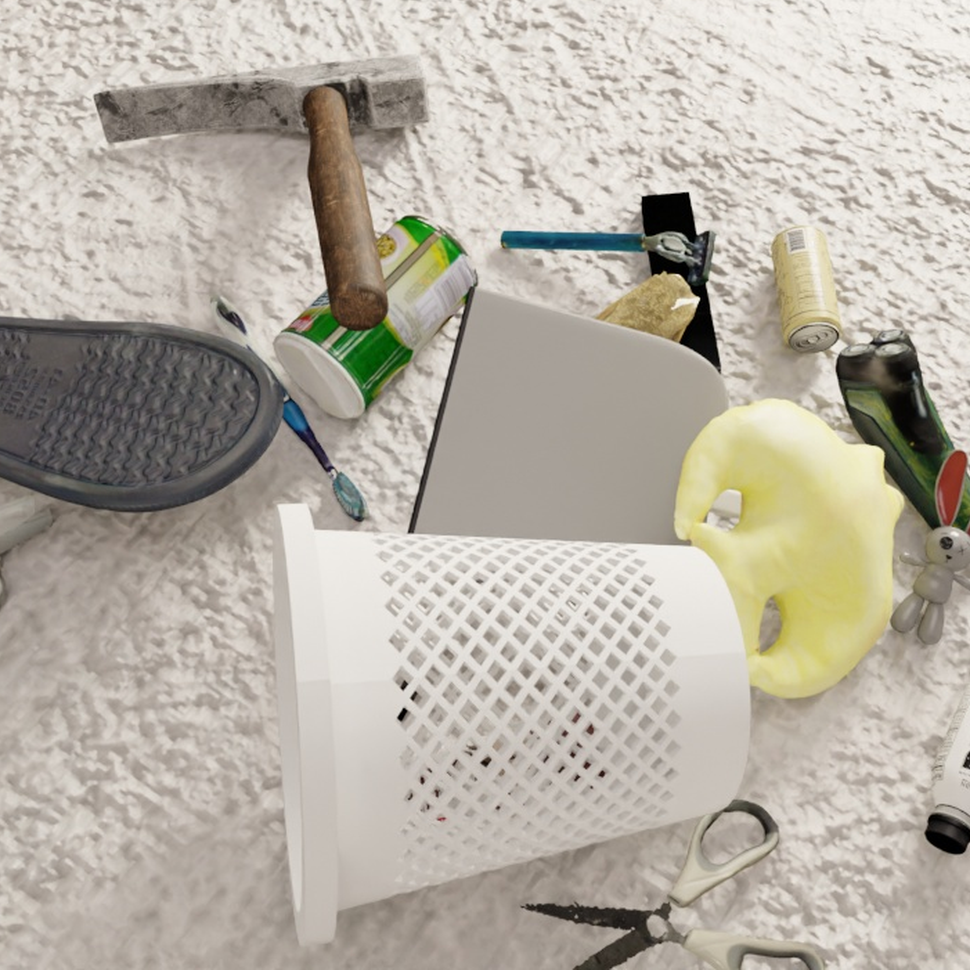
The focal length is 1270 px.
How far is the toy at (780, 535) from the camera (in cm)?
70.8
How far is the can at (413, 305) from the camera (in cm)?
78.1
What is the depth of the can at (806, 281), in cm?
83.9
